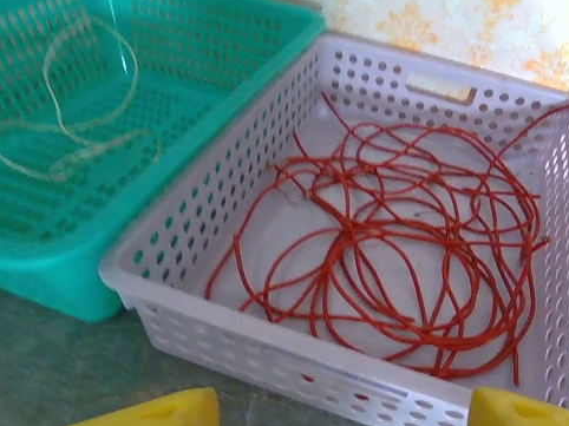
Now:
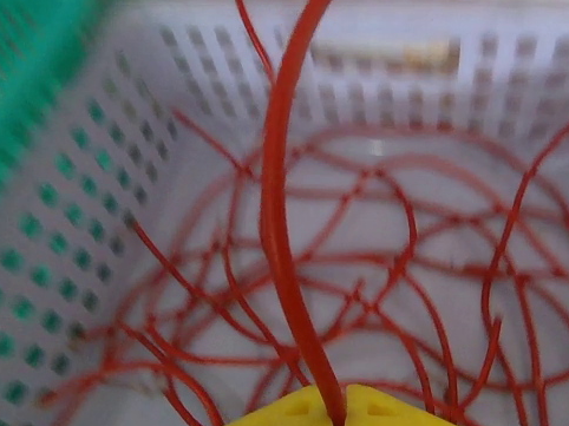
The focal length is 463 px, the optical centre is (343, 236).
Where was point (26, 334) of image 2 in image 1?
[262, 145]
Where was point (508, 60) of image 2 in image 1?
[495, 102]
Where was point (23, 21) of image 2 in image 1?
[274, 26]
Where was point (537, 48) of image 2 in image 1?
[508, 100]
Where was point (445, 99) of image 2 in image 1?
[462, 117]
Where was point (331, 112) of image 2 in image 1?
[402, 114]
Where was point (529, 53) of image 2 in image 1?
[504, 101]
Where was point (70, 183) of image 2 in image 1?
[291, 93]
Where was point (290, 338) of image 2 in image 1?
[376, 195]
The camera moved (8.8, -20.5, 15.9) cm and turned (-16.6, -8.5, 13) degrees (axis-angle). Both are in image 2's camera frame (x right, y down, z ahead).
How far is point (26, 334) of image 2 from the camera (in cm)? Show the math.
Same point in image 1: (262, 145)
Lens distortion: small
Corrected for the turn = (262, 145) rotated by (16.6, 8.5, -13) degrees = (291, 12)
Disparity in y = 12 - 334 = -322 px
Pixels from centre = 12 - 236 = -224 px
Depth = (focal length * move down - pixels from centre * move ahead) / disparity = (463 * (-20.5) - (-224) * 15.9) / (-322) = (-9491.5 - (-3561.6)) / (-322) = -5929.9 / (-322) = 18.4 cm
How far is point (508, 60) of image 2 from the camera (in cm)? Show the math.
Same point in image 1: (495, 102)
Lens distortion: small
Corrected for the turn = (495, 102) rotated by (16.6, 8.5, -13) degrees = (547, -125)
Disparity in y = -125 - 60 = -185 px
Pixels from centre = -125 - 236 = -361 px
Depth = (focal length * move down - pixels from centre * move ahead) / disparity = (463 * (-20.5) - (-361) * 15.9) / (-185) = (-9491.5 - (-5739.9)) / (-185) = -3751.6 / (-185) = 20.3 cm
